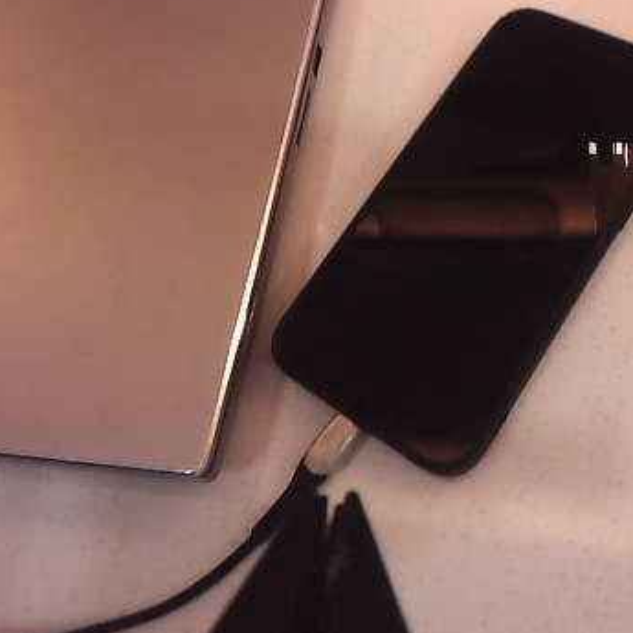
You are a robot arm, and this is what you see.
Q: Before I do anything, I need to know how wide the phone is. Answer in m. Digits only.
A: 0.081
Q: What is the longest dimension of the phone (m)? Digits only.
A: 0.165
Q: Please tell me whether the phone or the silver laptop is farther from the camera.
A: silver laptop
